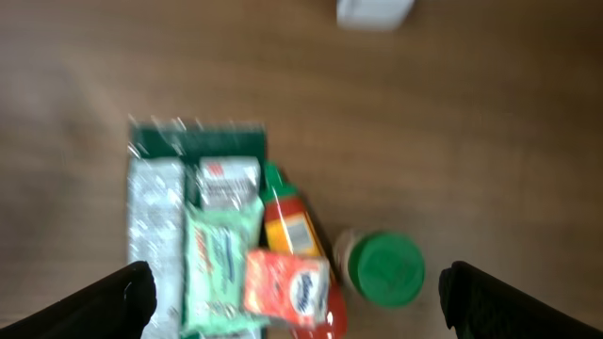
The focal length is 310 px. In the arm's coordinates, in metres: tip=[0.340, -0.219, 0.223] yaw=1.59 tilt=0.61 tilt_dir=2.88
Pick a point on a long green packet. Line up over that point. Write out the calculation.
Long green packet: pixel (222, 231)
Spot straight below the gripper: (260, 231)
Offset right in the picture ≈ -0.035 m
Offset up in the picture ≈ 0.001 m
Picture right, in the arm's axes = (cos(yaw), sin(yaw)) = (cos(1.59), sin(1.59)) = (-0.019, 1.000)
Picture up, in the arm's axes = (-sin(yaw), cos(yaw)) = (-1.000, -0.019)
Move = offset right × picture right + offset up × picture up = -0.035 × (-0.019, 1.000) + 0.001 × (-1.000, -0.019) = (0.000, -0.035) m
Goal = tip + move = (0.340, -0.219) + (0.000, -0.035) = (0.340, -0.254) m
Distance to move = √(0.000² + (-0.035)²) = 0.035 m
Lined up to begin with (within 0.02 m)? 0.035 ≥ 0.02, so no
